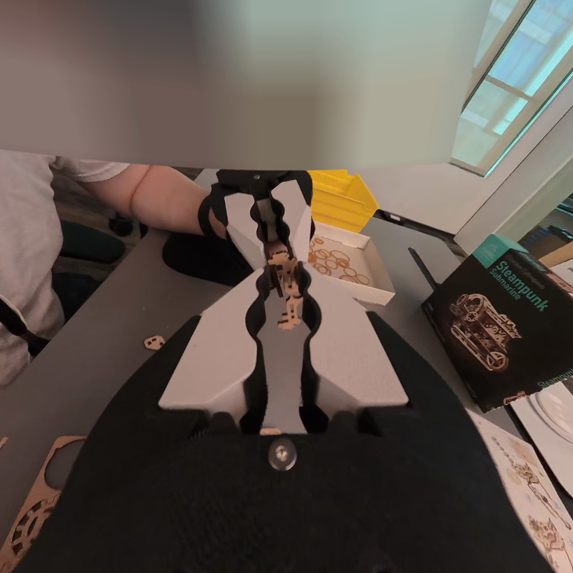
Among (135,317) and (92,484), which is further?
(135,317)

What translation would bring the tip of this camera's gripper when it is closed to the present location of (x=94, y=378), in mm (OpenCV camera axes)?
(-178, 99, 71)

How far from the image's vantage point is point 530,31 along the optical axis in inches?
80.28

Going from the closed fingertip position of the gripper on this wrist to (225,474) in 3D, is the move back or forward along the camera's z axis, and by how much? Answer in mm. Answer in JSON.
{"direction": "back", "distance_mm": 106}

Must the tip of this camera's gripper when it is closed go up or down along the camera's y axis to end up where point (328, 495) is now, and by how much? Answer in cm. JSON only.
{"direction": "down", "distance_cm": 5.2}

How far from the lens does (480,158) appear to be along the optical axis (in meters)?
2.671

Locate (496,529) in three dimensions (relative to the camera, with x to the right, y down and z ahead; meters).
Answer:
(0.038, 0.044, 0.043)

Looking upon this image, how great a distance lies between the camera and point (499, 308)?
0.332 meters

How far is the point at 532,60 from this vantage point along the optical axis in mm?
2150

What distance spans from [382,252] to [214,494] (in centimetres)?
61.5

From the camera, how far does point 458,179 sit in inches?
108.77

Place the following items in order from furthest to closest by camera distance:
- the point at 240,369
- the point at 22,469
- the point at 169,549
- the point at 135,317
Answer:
1. the point at 135,317
2. the point at 22,469
3. the point at 240,369
4. the point at 169,549

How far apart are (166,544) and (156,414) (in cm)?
2.8

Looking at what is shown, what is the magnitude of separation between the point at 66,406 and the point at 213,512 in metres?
0.245

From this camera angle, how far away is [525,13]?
76.47 inches

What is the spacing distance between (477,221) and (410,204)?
0.849 meters

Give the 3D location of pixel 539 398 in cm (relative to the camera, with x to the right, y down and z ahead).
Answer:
(39.2, 17.3, 37.3)

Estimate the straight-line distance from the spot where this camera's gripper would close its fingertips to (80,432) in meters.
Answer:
0.216

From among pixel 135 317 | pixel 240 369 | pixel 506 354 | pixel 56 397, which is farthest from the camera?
pixel 506 354

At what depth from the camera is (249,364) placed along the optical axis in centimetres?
7.4

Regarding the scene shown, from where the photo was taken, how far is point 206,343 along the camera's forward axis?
0.268 feet

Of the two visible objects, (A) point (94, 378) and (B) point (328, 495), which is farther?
(A) point (94, 378)

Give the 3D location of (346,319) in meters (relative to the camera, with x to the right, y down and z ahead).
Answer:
(0.023, 0.013, 0.092)

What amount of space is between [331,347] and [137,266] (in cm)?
34.0

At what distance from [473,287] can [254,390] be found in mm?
428

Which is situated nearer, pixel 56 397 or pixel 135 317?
pixel 56 397

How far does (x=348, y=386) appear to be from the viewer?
6.7 cm
